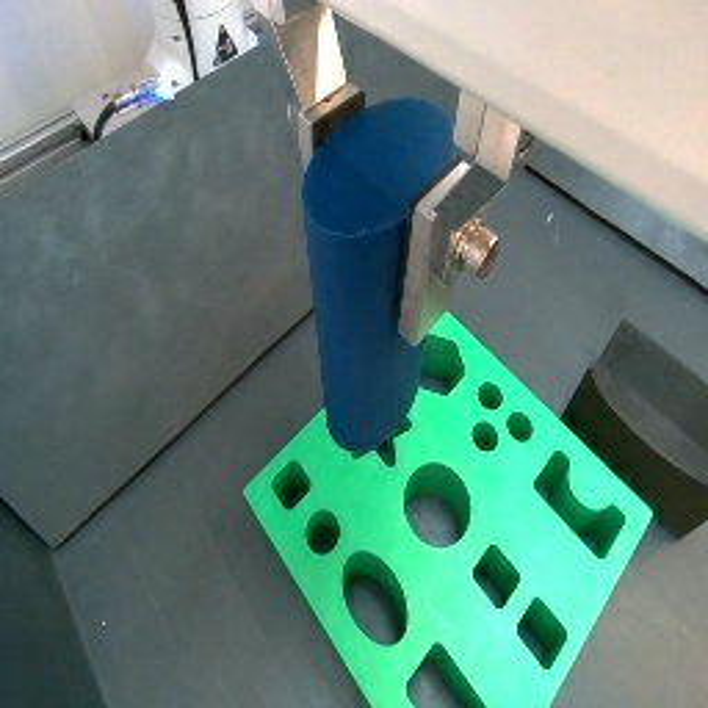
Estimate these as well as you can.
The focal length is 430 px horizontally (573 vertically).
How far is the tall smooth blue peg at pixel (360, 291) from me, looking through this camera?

5.0 in.

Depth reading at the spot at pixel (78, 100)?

The spot at pixel (78, 100) sits about 27.3 in away.

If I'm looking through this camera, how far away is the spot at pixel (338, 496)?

About 13.6 in.

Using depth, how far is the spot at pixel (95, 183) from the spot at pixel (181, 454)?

Somewhere around 7.7 in.

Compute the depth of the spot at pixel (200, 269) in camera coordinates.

Depth: 16.5 in.

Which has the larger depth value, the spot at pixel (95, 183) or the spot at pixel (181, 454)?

Looks like the spot at pixel (181, 454).

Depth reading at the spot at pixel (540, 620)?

Maybe 12.5 in.

